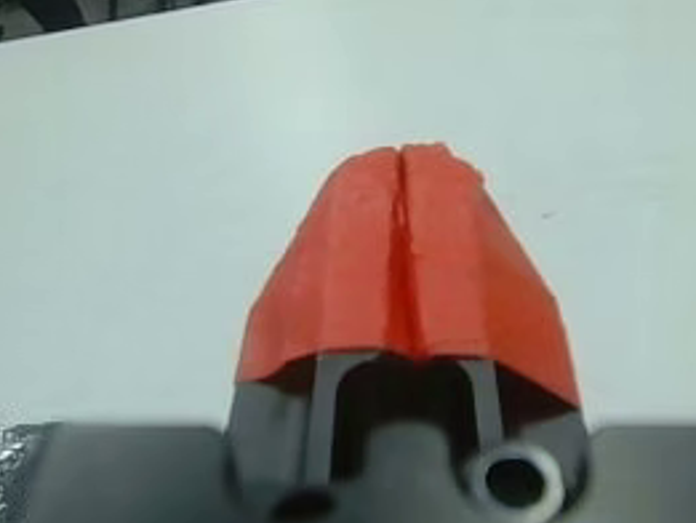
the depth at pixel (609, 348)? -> 22 cm
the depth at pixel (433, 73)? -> 43 cm
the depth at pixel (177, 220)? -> 36 cm
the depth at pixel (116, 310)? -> 31 cm
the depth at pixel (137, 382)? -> 26 cm
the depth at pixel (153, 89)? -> 54 cm
